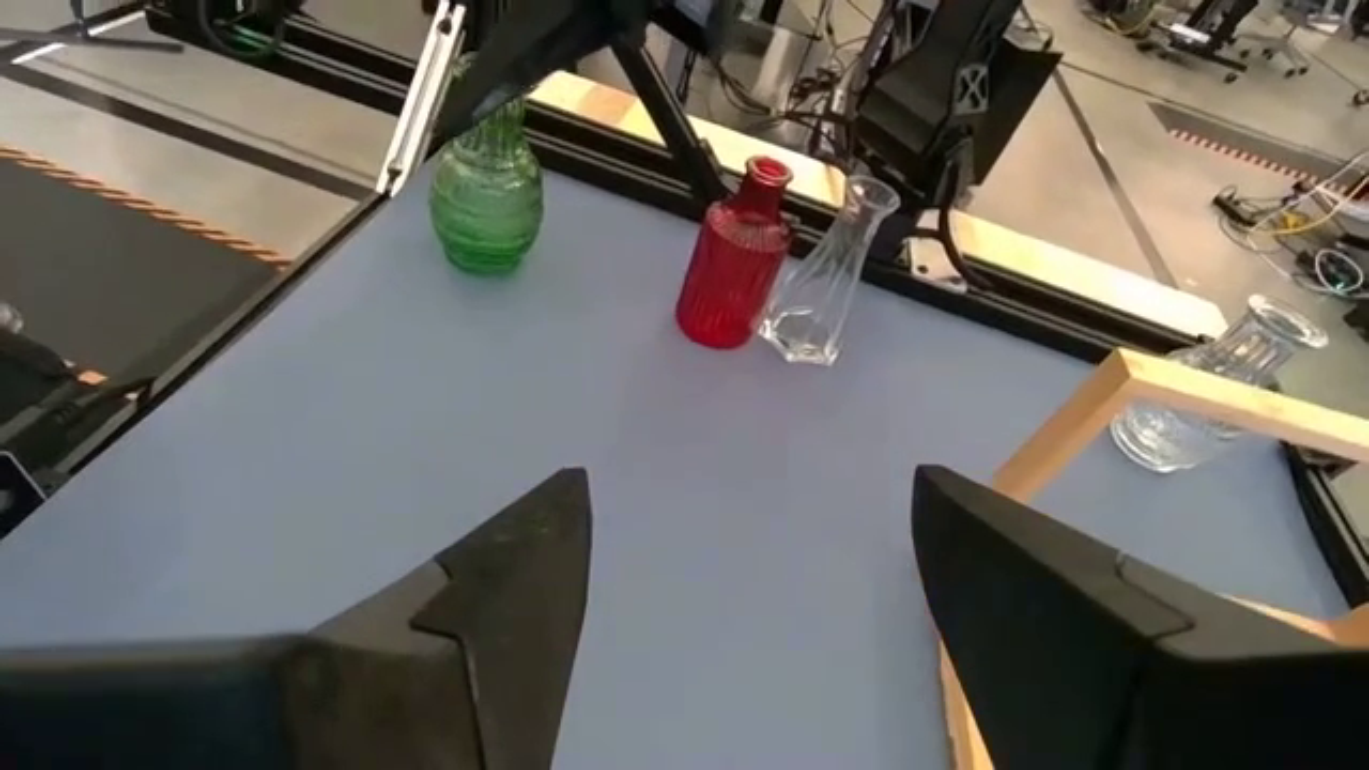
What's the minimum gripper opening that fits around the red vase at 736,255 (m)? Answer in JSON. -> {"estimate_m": 0.056}
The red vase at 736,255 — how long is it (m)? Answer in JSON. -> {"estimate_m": 0.128}
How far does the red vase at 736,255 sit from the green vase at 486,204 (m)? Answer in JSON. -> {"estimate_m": 0.160}
